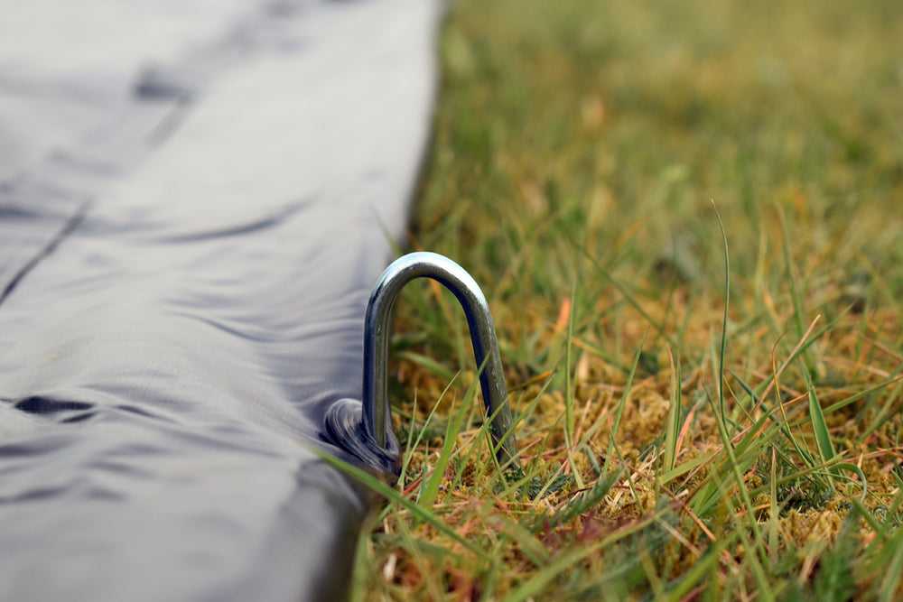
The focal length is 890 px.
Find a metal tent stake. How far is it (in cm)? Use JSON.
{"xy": [478, 339], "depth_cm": 22.2}
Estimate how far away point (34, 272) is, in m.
0.271
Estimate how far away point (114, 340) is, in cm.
22.7
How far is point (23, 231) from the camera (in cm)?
29.1
